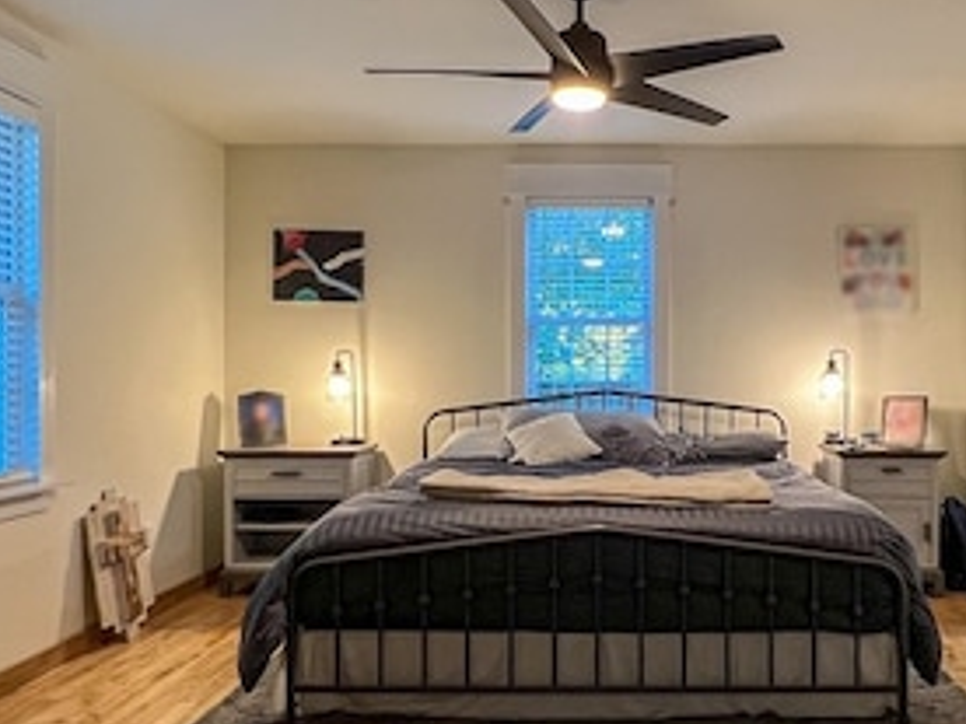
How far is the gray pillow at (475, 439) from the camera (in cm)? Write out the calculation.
Edge pixels: (434, 450), (509, 450)
True size ≈ 36.6 cm
Size in pixels = 509 − 434 = 75 px
Focal length ≈ 1110 px
Depth = focal length × true size ÷ size in pixels = 1110 × 36.6 ÷ 75 = 541.7 cm
